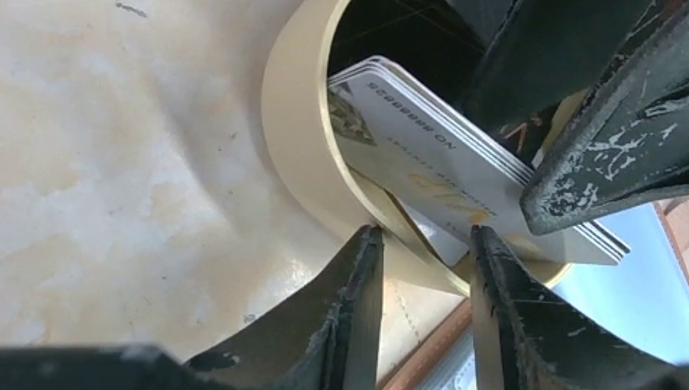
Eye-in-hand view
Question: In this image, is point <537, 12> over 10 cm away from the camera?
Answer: yes

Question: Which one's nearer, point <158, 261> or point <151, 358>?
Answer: point <151, 358>

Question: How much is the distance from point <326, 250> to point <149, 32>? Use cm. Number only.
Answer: 7.6

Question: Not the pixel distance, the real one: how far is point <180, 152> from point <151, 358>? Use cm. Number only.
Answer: 13.4

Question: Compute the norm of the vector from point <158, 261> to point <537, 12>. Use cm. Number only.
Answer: 11.5

